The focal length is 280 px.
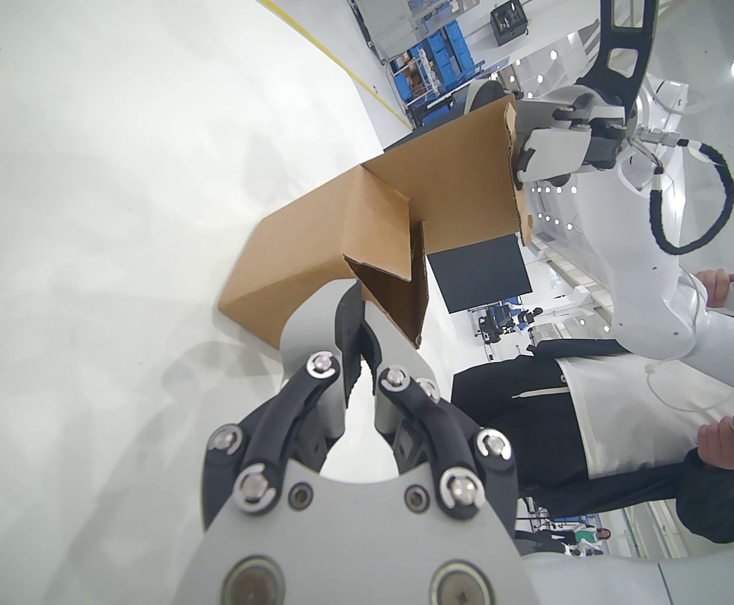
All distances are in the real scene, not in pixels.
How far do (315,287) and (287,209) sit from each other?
7.8 cm

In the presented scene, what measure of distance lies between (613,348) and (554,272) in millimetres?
7004

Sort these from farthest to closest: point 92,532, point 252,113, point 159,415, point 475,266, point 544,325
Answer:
point 544,325 > point 475,266 > point 252,113 > point 159,415 > point 92,532

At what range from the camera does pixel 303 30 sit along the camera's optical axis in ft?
7.074

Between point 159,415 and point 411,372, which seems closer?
point 411,372

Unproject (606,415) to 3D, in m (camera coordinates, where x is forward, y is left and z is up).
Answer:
(0.595, -0.572, -0.253)

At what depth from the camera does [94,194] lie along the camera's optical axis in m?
0.113

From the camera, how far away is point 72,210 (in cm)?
10.4

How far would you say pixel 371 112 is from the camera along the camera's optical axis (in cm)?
326.2

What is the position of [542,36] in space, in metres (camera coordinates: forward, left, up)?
(5.220, -3.902, 5.697)

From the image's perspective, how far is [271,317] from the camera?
150 mm

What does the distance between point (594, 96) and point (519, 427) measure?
75.5cm

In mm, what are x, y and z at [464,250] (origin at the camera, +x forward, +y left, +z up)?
(1080, -421, 217)

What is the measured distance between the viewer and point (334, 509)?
2.23 inches

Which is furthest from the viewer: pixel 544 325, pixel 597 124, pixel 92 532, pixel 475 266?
pixel 544 325

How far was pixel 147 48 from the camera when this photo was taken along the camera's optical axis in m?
0.154

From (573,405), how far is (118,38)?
0.919 m

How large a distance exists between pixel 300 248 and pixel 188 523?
12.8 cm

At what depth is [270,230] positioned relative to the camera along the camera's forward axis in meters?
0.171

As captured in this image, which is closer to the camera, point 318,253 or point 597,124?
point 318,253

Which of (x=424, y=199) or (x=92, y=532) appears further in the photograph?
(x=424, y=199)

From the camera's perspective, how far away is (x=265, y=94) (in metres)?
0.251

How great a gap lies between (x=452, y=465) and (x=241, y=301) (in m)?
0.122
